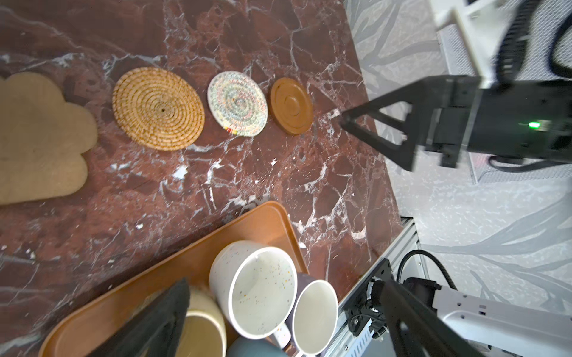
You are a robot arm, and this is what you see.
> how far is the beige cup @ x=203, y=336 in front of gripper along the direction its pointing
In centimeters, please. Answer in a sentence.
The axial distance from the jaws to the beige cup @ x=203, y=336 is 5.7 centimeters.
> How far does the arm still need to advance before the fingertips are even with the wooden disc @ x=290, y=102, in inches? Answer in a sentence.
The approach-axis offset between the TCP and the wooden disc @ x=290, y=102 is 14.5 inches.
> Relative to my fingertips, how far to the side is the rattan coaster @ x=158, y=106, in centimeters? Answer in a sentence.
To be in line with the rattan coaster @ x=158, y=106, the fingertips should slide 16.7 centimeters to the left.
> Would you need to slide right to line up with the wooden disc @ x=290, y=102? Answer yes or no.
yes
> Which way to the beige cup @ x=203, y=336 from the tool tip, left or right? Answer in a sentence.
Relative to my fingers, the beige cup @ x=203, y=336 is on my left.
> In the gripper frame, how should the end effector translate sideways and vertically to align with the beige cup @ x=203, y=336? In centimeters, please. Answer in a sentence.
Aligning the claw with the beige cup @ x=203, y=336 in the end effector's frame takes 8.3 centimeters to the left and 14.3 centimeters down.
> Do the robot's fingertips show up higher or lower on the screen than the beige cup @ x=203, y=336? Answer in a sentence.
In the photo, the robot's fingertips appear higher than the beige cup @ x=203, y=336.
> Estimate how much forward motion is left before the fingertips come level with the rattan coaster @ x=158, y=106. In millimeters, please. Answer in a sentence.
The axial distance from the jaws to the rattan coaster @ x=158, y=106 is 222 millimeters.
